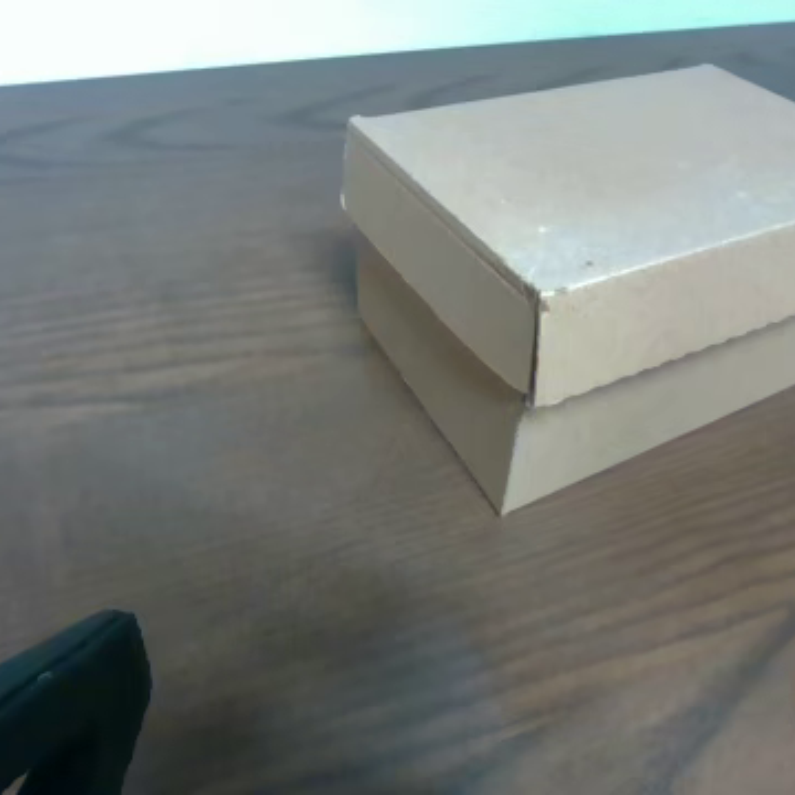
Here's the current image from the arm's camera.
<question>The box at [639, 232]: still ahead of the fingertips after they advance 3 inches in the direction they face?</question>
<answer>yes</answer>
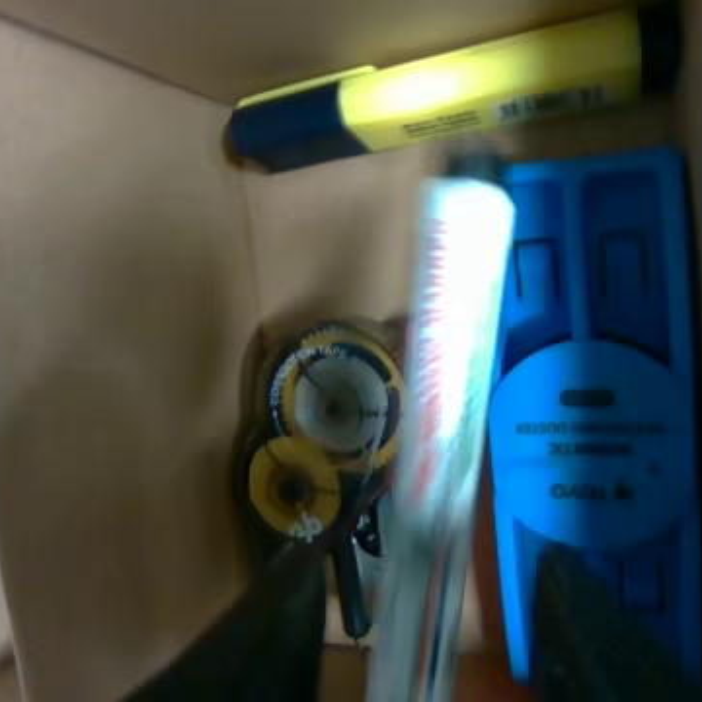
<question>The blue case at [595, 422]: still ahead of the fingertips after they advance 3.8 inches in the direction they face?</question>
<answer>no</answer>
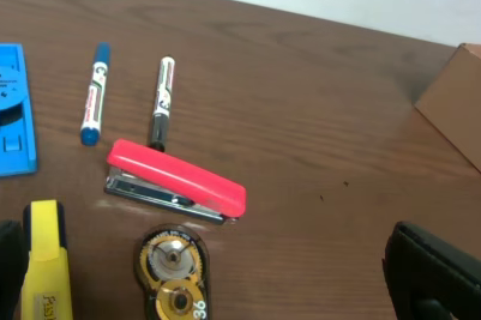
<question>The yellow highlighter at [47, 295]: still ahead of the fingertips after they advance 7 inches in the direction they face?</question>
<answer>no</answer>
